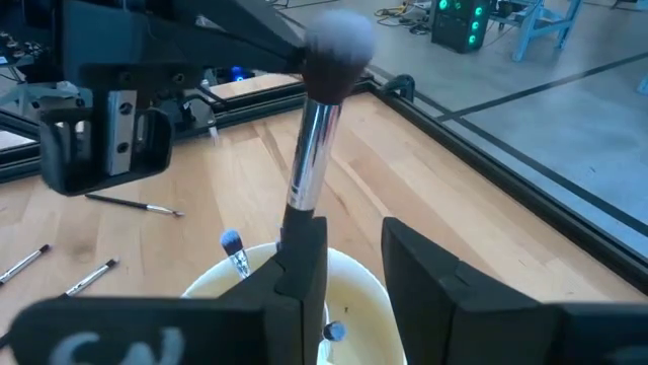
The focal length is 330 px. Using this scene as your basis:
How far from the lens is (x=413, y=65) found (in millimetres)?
3178

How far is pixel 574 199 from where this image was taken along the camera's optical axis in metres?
1.67

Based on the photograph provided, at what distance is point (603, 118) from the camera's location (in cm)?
223.1

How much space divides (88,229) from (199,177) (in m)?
0.16

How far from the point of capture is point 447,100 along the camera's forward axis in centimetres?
258.3

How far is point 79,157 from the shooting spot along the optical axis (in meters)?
0.16

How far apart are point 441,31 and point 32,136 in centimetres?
375.4

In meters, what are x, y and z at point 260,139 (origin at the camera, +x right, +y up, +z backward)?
(-0.108, 0.073, -0.582)

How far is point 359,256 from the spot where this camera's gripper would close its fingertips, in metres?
0.28

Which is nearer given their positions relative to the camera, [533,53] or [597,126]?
[597,126]

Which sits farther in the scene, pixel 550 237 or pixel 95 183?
pixel 550 237

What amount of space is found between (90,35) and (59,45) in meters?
0.02

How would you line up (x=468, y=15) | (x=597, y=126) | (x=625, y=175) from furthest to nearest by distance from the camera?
(x=468, y=15), (x=597, y=126), (x=625, y=175)

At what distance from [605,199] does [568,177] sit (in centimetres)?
19.7

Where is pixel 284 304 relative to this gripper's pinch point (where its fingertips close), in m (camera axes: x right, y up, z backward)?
(-0.017, -0.003, 0.053)

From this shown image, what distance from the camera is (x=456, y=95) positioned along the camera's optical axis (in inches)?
103.72

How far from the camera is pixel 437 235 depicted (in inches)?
15.63

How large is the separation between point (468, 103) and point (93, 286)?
264.7 centimetres

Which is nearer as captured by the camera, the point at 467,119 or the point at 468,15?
the point at 467,119

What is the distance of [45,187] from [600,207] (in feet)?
6.98

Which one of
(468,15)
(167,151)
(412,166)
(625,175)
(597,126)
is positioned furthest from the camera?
(468,15)

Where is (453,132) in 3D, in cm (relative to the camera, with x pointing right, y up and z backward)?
(21.2, 7.9, -53.4)

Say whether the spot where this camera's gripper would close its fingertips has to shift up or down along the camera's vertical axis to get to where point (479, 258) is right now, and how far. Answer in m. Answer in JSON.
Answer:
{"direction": "down", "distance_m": 0.068}

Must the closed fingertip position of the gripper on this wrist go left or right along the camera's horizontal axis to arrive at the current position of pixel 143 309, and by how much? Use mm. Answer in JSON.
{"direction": "left", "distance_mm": 30}

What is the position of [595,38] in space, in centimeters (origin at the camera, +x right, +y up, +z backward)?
(281.8, 146.8, -336.8)

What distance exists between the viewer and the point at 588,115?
227.9 centimetres

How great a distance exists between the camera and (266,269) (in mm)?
71
